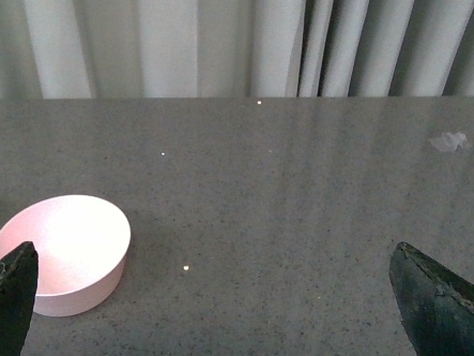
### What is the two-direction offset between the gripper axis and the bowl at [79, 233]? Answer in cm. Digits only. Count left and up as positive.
[10.9, -21.0]

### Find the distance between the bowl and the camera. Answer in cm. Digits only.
42.9

